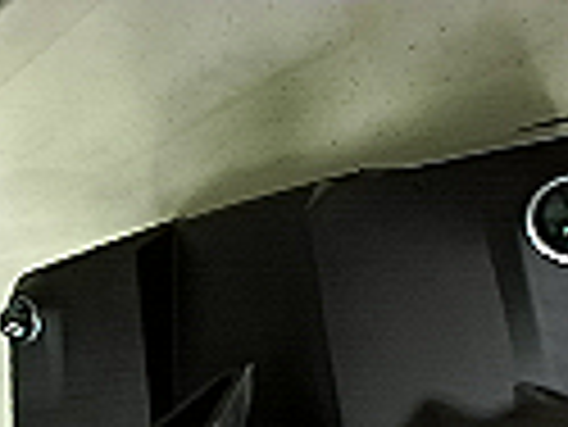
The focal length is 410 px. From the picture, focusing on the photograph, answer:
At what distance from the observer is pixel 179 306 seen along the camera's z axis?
1.405ft

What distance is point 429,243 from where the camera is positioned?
26.9 cm

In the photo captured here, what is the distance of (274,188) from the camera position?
0.646 metres

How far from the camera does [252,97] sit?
0.657m

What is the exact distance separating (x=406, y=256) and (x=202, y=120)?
51.8 centimetres

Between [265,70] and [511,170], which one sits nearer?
[511,170]

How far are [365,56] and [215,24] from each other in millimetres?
269

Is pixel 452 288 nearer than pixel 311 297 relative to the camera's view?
Yes

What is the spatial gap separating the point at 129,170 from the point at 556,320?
0.730 metres

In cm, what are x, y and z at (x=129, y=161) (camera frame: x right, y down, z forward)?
(-28.5, -9.7, 78.9)

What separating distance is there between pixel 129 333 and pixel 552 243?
36.9 centimetres

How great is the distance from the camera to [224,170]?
68.8cm

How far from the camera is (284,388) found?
35.0 centimetres

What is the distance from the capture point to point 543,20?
46.0 centimetres

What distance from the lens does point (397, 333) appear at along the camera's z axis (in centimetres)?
27.7

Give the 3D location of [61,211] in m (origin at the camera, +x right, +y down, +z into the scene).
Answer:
(-0.457, -0.005, 0.889)

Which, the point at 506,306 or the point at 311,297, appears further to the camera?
the point at 311,297

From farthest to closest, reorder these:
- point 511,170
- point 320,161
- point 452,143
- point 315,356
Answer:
point 320,161
point 452,143
point 315,356
point 511,170

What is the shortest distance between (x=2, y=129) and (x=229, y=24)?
2.043 feet

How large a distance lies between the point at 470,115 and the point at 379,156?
0.419 feet

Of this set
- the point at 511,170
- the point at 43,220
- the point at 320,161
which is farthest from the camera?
the point at 43,220

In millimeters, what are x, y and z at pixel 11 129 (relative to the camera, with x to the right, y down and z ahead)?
(-595, -185, 951)

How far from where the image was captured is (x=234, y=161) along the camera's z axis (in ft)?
2.227
